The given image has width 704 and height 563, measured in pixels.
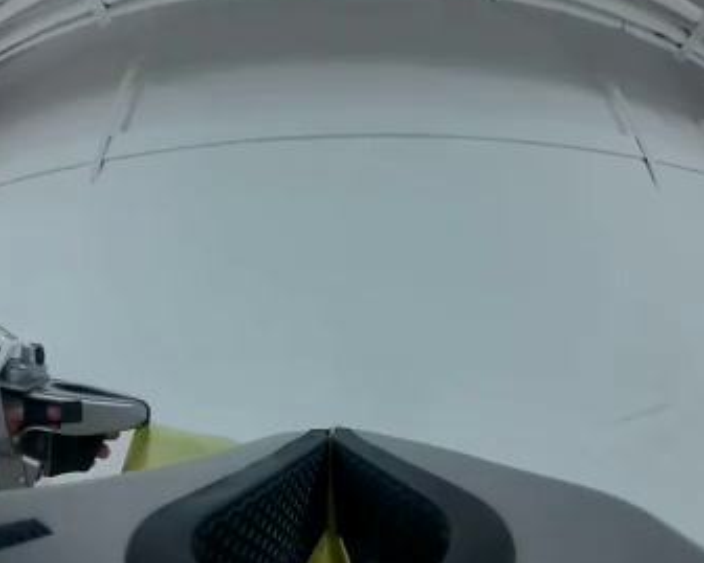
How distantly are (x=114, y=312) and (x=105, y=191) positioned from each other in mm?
494

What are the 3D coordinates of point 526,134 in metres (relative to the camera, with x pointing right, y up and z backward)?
(0.705, 0.582, -1.108)

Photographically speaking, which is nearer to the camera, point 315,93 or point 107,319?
point 107,319

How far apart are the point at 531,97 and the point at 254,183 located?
126.7 cm

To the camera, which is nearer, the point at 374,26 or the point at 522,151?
the point at 522,151

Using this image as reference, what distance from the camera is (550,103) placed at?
1200 mm

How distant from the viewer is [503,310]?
36.27 inches

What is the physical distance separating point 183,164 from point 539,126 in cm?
142.2

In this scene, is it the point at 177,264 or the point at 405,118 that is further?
the point at 405,118

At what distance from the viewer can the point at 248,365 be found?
2.831 ft

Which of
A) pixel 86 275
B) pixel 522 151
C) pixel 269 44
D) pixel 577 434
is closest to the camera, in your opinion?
pixel 577 434

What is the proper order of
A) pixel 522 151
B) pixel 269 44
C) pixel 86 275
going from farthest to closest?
1. pixel 269 44
2. pixel 522 151
3. pixel 86 275

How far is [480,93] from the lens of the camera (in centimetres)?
119.4

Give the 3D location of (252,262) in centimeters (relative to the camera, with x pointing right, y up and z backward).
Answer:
(-30.6, 5.7, -94.4)

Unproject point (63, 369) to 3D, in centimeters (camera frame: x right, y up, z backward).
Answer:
(-97.3, -31.0, -83.3)

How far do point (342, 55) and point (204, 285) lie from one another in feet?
3.797

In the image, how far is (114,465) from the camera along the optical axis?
75.2 centimetres

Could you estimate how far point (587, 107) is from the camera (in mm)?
1210

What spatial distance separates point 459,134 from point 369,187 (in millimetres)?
429

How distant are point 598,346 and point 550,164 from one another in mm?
696

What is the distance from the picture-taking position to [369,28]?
130.1 centimetres

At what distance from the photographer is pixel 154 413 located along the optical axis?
81.4cm

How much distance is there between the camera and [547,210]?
1.020m
